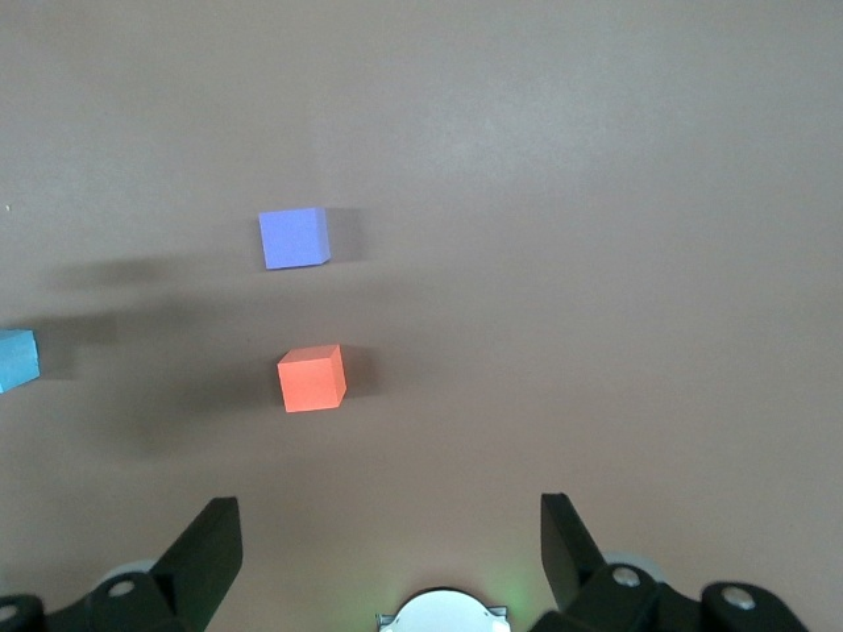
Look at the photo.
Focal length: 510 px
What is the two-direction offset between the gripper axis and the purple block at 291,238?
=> left 12.7 cm, then up 9.9 cm
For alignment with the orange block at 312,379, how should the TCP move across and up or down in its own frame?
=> left 11.2 cm, then down 5.8 cm
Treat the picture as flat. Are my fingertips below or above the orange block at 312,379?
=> below
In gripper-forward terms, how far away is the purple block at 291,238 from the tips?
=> 39.5 cm
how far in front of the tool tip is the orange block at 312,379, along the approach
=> 41.0 cm
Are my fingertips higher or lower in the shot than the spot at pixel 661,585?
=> higher
